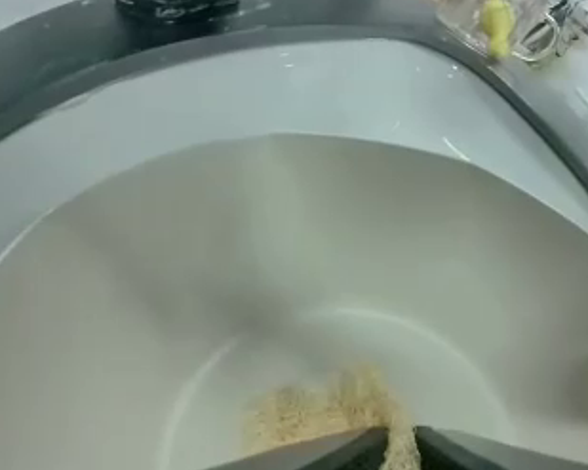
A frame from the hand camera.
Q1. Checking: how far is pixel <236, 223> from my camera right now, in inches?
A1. 6.8 inches

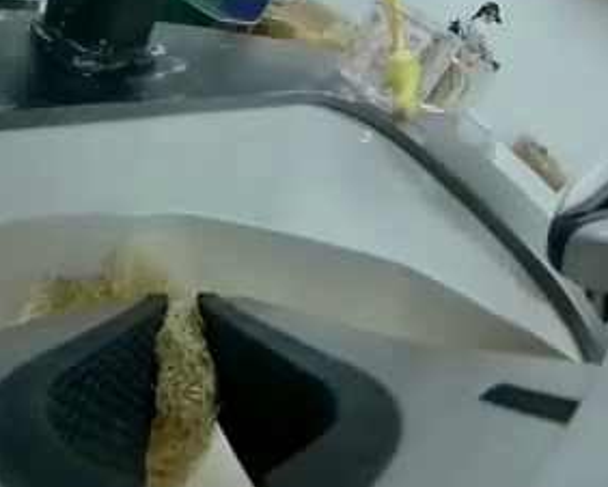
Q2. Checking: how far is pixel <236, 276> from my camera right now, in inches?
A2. 6.6 inches

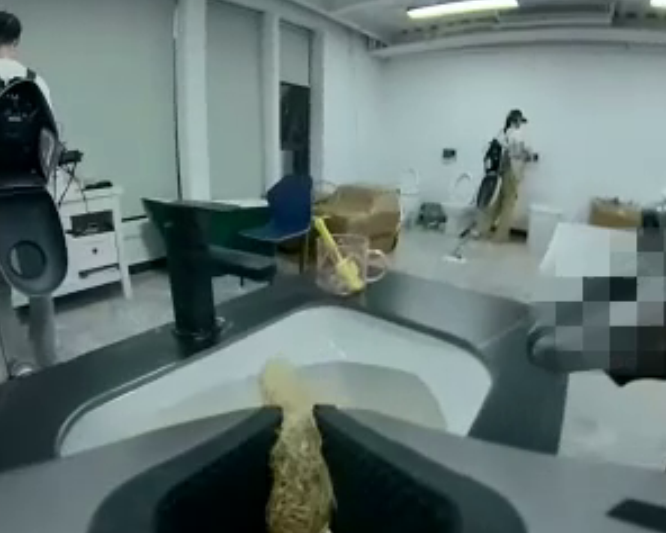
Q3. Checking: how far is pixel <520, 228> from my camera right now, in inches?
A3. 162.9 inches

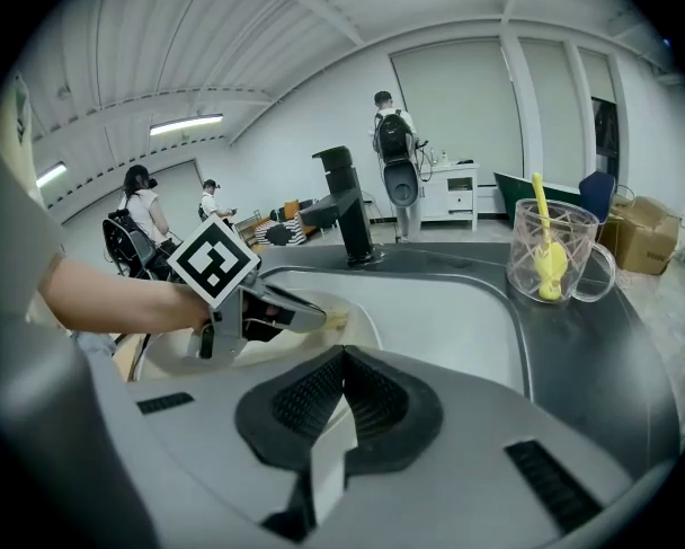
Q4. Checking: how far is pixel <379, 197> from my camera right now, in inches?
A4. 100.6 inches

